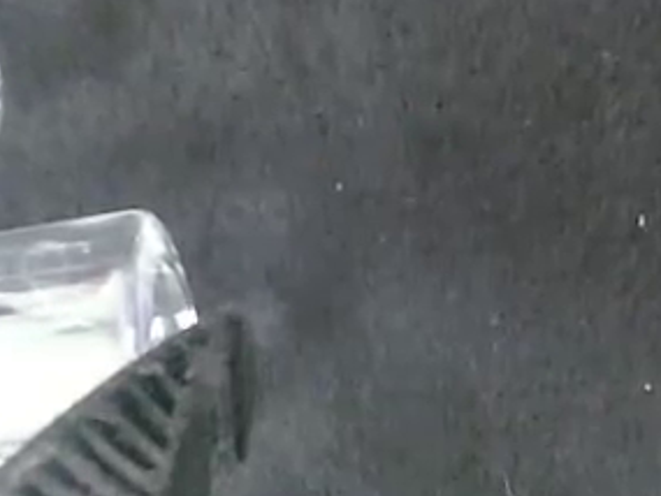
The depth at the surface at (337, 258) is 15.7 centimeters.
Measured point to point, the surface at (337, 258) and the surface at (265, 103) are 2.5 centimeters apart.
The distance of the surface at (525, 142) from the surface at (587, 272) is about 2.2 centimeters.
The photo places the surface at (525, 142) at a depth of 15.4 centimeters.
